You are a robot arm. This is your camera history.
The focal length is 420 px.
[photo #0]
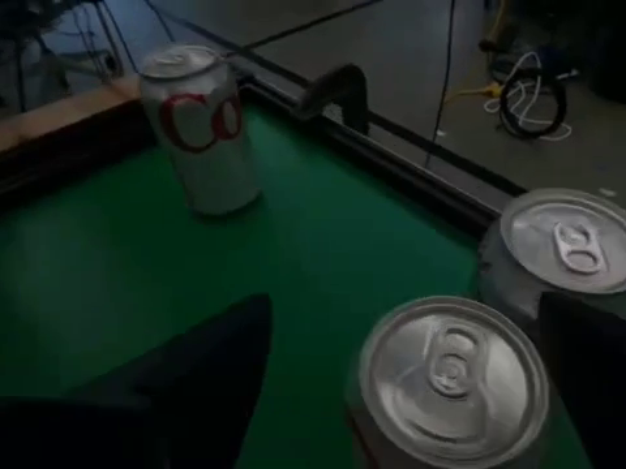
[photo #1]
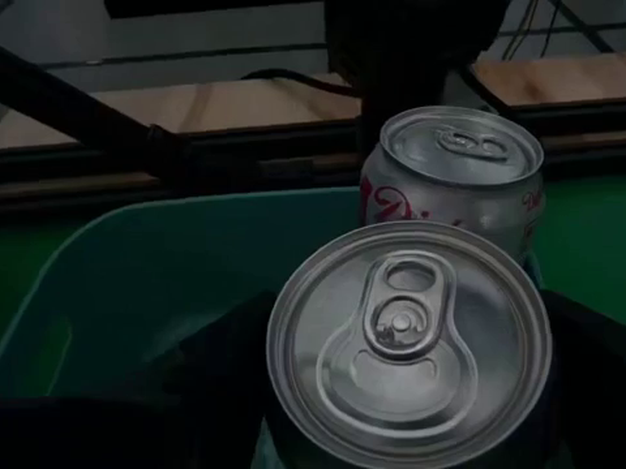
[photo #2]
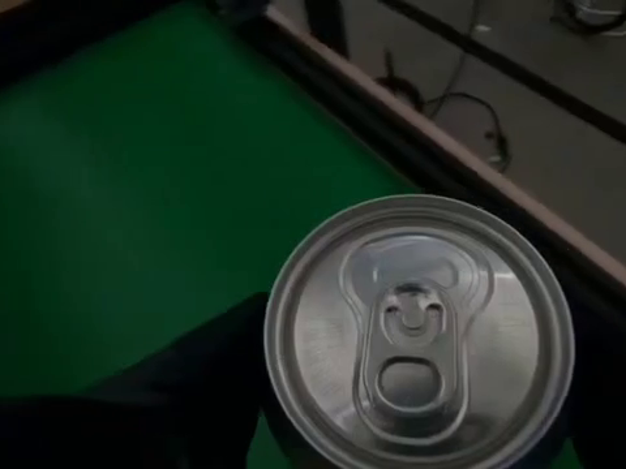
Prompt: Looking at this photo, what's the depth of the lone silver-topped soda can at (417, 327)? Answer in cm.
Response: 7.6 centimeters

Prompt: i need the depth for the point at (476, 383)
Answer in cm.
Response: 7.2 centimeters

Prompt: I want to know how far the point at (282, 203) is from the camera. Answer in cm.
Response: 25.5 centimeters

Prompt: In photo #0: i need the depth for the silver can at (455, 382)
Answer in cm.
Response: 11.8 centimeters

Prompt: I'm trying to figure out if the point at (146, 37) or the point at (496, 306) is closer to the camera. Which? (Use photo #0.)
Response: the point at (496, 306)

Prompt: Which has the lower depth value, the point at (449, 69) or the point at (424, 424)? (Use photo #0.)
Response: the point at (424, 424)

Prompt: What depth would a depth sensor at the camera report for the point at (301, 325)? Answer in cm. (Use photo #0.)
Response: 28.3 centimeters

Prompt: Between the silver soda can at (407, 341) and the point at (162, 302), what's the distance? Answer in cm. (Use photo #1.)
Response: 17.6 centimeters

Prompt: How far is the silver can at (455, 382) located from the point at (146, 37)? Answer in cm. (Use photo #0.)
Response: 328.9 centimeters

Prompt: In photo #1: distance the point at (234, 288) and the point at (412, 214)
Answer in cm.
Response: 14.5 centimeters

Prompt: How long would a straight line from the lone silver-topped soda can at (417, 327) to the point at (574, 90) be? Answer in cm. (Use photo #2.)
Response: 164.8 centimeters

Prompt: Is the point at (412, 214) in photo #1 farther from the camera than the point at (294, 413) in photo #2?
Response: yes

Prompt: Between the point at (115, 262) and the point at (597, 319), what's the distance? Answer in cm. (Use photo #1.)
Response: 19.0 centimeters

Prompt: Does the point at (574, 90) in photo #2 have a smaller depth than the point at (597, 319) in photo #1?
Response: no

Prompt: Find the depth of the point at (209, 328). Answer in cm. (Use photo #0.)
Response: 8.4 centimeters

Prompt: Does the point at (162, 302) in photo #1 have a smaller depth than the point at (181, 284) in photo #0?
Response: yes

